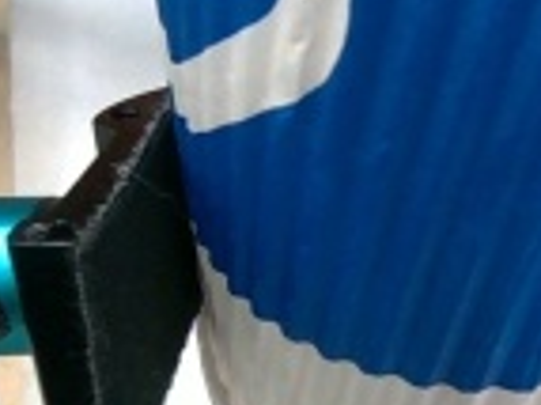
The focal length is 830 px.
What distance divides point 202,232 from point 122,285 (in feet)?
0.035

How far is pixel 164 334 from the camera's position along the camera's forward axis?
0.307 ft

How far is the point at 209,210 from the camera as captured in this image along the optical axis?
0.086 m

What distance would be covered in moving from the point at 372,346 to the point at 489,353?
11 millimetres

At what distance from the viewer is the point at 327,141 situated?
6.9cm

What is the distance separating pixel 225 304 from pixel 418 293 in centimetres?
2.5

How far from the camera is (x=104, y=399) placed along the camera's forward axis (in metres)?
0.082

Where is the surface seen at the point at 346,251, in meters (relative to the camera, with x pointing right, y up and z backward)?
(0.007, -0.004, -0.073)

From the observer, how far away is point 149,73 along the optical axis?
30.1 centimetres

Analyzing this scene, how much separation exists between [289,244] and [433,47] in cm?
2.5

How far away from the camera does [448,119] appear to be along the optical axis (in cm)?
6.3

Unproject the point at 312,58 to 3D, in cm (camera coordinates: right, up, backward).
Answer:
(0.3, 1.2, -6.6)

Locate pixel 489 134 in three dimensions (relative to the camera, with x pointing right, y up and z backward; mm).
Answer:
(17, 5, -63)

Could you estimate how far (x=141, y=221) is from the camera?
8.8cm

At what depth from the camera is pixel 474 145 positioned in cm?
6.4

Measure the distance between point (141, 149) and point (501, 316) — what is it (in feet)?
0.144

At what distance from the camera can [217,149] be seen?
80 mm
